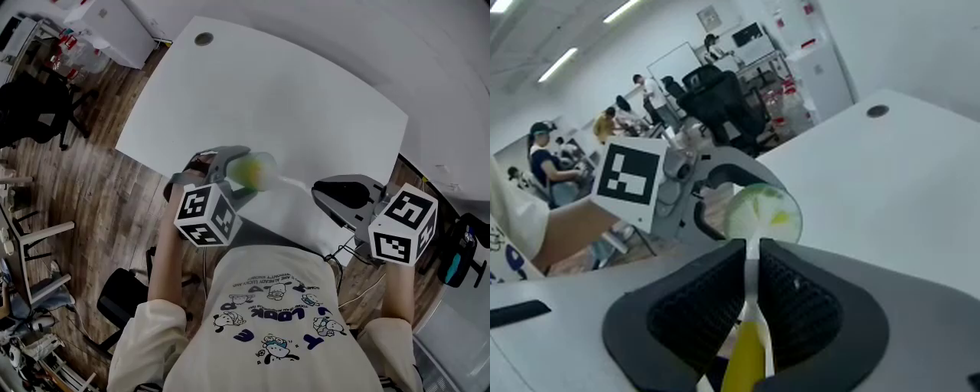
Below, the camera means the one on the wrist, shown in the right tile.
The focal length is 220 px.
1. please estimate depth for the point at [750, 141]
1.79 metres
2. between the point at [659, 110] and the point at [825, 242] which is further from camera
the point at [659, 110]
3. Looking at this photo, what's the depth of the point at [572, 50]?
3.47 metres
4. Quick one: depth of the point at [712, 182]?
0.27 metres
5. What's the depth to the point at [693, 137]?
4.06 metres
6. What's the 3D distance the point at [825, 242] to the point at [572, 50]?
5.54 metres
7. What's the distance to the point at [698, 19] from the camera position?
3.83 metres
